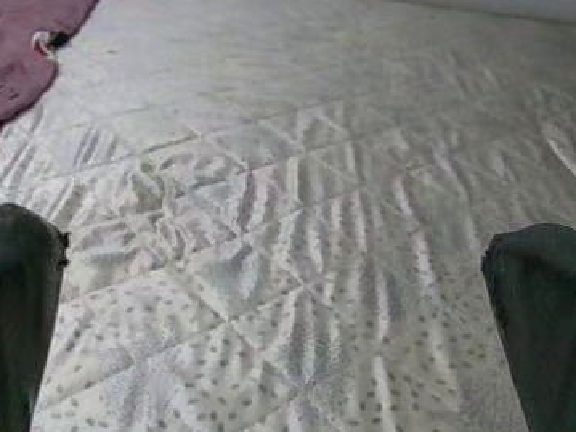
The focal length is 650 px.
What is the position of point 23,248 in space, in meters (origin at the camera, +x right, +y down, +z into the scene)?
(-0.034, 0.004, 0.081)

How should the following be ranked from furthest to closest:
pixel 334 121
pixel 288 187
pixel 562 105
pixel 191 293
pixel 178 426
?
pixel 562 105 → pixel 334 121 → pixel 288 187 → pixel 191 293 → pixel 178 426

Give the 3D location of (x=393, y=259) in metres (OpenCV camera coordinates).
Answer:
(0.112, 0.046, 0.716)

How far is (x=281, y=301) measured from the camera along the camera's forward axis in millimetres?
632

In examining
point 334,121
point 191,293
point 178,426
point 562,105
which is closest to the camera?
point 178,426

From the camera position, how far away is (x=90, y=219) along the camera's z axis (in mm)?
680

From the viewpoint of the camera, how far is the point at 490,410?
0.571 meters

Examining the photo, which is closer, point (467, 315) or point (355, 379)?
point (355, 379)

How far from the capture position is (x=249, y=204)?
74.9 cm

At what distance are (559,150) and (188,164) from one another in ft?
1.810

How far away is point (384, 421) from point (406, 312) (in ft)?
0.456

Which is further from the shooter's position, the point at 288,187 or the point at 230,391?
the point at 288,187

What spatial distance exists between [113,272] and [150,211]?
0.107 m

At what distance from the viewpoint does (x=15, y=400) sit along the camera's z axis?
0.079 m

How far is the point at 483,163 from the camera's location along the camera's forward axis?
92.4 cm

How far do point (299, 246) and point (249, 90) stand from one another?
1.183ft

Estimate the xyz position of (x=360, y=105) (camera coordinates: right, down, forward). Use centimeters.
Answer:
(10.7, -16.6, 100.2)

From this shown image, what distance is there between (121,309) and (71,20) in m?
0.659

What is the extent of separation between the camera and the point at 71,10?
108.1 centimetres

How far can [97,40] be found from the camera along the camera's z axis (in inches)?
40.84

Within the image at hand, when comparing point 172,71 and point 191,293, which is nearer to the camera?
point 191,293

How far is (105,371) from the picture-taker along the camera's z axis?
0.526 meters

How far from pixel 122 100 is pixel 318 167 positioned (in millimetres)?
291
